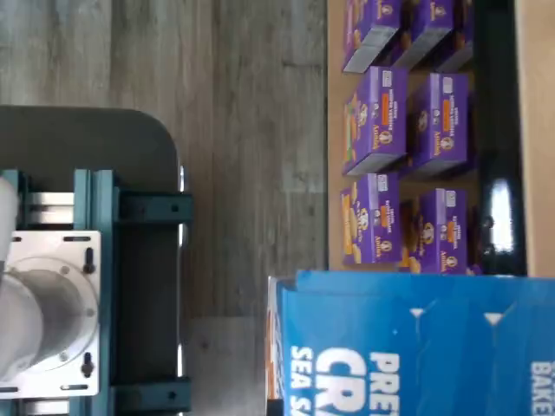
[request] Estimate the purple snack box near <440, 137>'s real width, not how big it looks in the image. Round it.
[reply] approximately 8 centimetres
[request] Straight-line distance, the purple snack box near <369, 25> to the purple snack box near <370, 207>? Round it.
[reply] approximately 30 centimetres
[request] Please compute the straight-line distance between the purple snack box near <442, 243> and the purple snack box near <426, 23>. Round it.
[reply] approximately 35 centimetres
